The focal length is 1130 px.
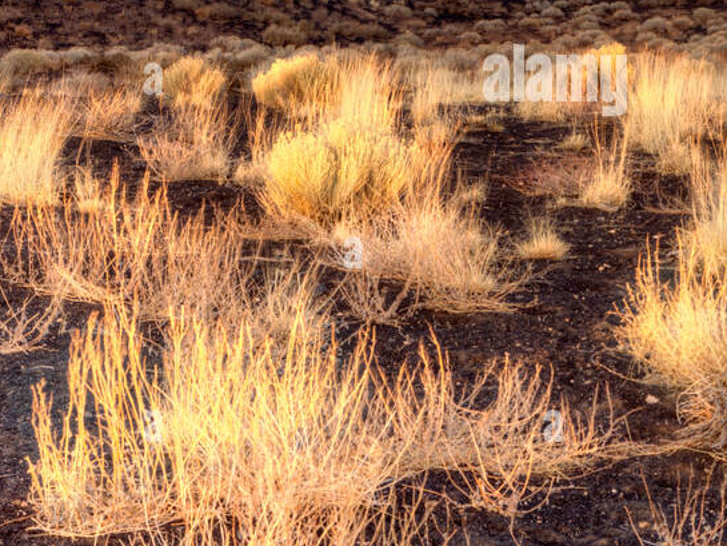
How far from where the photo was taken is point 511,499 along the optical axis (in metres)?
3.71

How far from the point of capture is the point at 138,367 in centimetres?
367

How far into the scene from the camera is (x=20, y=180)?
24.7ft

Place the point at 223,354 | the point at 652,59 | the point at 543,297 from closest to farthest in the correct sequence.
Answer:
the point at 223,354 < the point at 543,297 < the point at 652,59

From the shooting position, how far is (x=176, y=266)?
579 centimetres

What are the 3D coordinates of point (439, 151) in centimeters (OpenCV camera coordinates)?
(57, -91, 852)

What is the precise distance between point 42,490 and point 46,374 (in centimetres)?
114

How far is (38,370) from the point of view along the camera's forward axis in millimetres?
4958

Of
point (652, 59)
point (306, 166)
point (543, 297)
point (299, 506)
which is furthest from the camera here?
point (652, 59)

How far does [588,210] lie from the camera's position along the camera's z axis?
24.4 feet

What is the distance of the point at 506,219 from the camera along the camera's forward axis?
7.28m

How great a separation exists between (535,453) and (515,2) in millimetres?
31191

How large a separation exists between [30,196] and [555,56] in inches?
509

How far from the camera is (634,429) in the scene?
431cm

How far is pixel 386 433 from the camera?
13.1 ft

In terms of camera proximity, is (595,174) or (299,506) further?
(595,174)

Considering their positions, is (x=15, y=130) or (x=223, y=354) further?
(x=15, y=130)

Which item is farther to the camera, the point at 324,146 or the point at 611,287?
the point at 324,146

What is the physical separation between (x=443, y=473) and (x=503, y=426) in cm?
28

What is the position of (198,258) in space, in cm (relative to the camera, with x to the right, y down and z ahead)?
(-79, -8, 572)

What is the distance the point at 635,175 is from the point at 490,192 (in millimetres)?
1228

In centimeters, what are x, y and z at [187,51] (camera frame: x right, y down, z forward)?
(-327, -418, 2165)

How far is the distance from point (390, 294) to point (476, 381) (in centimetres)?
116
